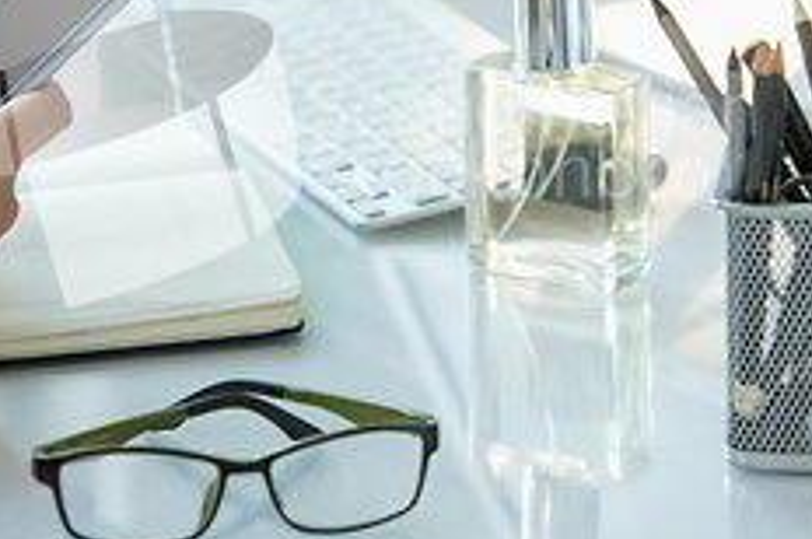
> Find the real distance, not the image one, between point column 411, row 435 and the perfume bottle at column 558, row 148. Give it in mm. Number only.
134
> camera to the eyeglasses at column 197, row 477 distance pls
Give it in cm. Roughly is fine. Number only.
90
